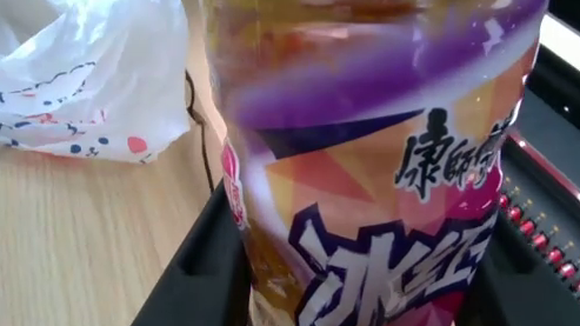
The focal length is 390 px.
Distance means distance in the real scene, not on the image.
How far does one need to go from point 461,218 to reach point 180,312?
5.6cm

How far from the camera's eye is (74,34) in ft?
0.901

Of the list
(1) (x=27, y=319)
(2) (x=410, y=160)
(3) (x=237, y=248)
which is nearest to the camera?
(2) (x=410, y=160)

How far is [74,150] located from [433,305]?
316 millimetres

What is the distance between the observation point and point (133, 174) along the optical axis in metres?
0.417

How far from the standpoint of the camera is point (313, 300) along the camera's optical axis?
7.7 cm

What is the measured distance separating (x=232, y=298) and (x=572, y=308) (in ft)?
0.218

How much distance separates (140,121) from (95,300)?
0.166 metres

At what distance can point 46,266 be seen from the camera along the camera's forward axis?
0.265m

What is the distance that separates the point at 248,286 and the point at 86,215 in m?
0.287

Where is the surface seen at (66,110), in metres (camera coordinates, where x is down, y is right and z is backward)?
(-0.039, -0.163, -0.293)

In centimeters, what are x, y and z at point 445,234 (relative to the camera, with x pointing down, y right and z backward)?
(1.4, 3.0, -7.1)

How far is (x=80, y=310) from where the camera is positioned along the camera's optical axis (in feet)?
0.864

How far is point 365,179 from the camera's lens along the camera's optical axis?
0.207ft

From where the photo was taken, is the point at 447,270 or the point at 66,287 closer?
the point at 447,270

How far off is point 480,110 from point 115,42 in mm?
338

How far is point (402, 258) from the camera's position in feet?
0.232

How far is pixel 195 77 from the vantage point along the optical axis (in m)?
0.722

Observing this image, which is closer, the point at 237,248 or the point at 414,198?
the point at 414,198

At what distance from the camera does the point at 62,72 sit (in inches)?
10.73

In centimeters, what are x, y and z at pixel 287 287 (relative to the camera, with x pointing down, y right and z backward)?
(2.6, 0.0, -8.0)

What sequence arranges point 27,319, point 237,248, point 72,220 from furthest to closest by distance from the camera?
point 72,220 → point 27,319 → point 237,248

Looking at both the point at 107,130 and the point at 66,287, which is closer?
the point at 66,287
